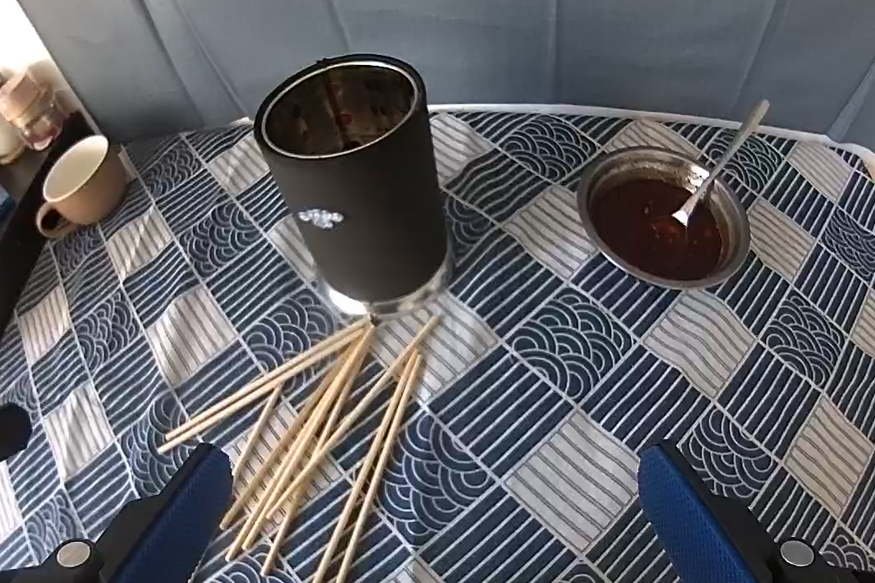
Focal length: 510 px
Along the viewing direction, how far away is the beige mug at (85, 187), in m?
Its depth is about 0.442m.
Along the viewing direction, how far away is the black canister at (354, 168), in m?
Its depth is about 0.269m.
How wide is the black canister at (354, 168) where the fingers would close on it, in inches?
It measures about 3.8in.
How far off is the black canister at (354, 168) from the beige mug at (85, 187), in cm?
Estimated: 37.6cm.
